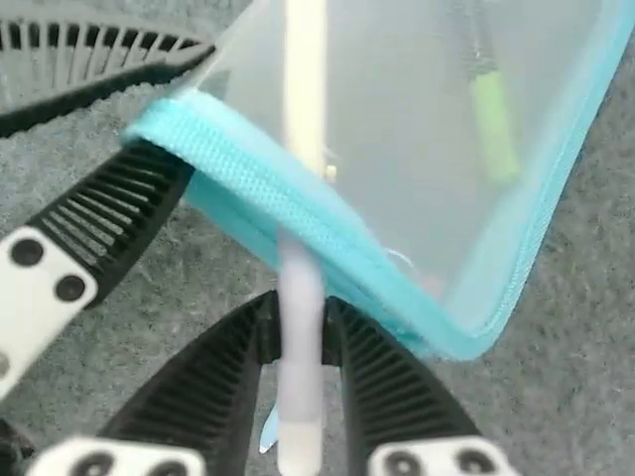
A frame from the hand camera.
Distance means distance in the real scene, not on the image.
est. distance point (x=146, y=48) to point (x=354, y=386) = 4.2 in
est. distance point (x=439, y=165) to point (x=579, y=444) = 7.8 in
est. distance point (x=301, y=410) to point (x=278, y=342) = 1.0 in
